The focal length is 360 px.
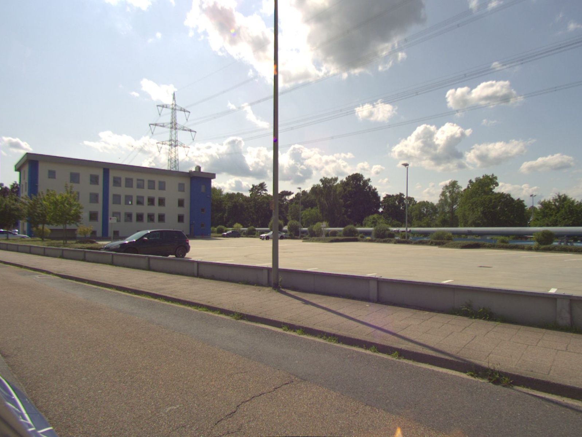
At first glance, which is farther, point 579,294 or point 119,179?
point 119,179

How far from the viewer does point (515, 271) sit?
45.7 ft

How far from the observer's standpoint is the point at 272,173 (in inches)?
329

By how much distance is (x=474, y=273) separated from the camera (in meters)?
13.0

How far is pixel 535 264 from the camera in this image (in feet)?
55.3

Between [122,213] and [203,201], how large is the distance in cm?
1501

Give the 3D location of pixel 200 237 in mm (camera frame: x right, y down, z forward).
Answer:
(-17986, 3678, 73174)

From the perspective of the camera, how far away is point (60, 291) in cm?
960

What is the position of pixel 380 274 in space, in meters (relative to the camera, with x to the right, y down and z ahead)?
(3.10, 1.87, 12.44)

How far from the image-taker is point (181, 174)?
72519 mm

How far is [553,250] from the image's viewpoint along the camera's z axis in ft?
78.9

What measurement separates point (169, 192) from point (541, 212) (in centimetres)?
6502

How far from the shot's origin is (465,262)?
715 inches

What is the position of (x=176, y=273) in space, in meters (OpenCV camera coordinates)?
(-3.60, 1.69, 11.59)

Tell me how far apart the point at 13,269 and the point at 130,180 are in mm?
54871

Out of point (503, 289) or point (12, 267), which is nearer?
point (503, 289)

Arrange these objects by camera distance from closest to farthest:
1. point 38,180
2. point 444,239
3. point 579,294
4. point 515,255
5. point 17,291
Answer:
point 579,294 < point 17,291 < point 515,255 < point 444,239 < point 38,180

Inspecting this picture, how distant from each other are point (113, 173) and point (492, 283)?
6648cm

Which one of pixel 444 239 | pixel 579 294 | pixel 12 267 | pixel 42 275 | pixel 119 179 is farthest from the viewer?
pixel 119 179

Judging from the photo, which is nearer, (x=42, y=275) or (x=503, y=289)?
(x=503, y=289)

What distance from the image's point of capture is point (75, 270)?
538 inches

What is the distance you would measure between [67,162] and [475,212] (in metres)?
78.0

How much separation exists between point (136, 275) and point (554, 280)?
1287 cm
